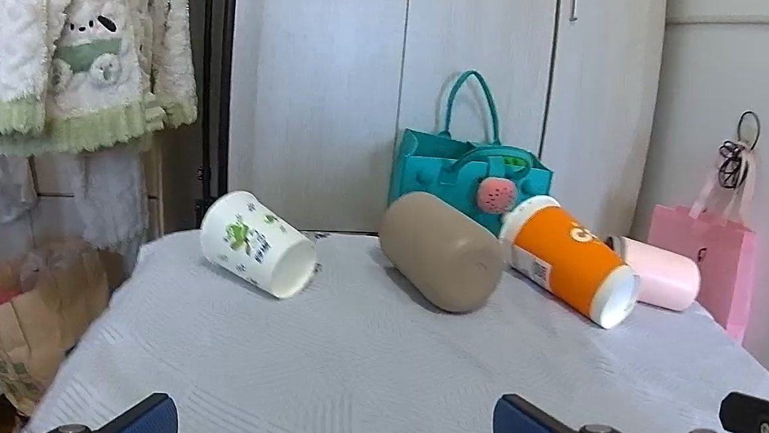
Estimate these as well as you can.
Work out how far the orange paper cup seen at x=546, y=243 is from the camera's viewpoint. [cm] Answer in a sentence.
Looking through the camera, the orange paper cup seen at x=546, y=243 is about 42 centimetres away.
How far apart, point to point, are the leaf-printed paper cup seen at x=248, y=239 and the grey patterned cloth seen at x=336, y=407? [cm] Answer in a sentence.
The 3D distance between the leaf-printed paper cup seen at x=248, y=239 and the grey patterned cloth seen at x=336, y=407 comes to 16 centimetres.
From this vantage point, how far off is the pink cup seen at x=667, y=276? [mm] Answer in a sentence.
The depth of the pink cup seen at x=667, y=276 is 417 millimetres.
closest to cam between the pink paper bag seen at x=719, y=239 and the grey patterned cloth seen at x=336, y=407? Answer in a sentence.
Of the pink paper bag seen at x=719, y=239 and the grey patterned cloth seen at x=336, y=407, the camera is closer to the grey patterned cloth.
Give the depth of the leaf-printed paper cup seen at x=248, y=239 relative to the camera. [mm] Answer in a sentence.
Seen from the camera, the leaf-printed paper cup seen at x=248, y=239 lies at a depth of 372 millimetres.
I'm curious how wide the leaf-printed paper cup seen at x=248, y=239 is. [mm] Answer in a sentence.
For the leaf-printed paper cup seen at x=248, y=239, the width is 56 millimetres.
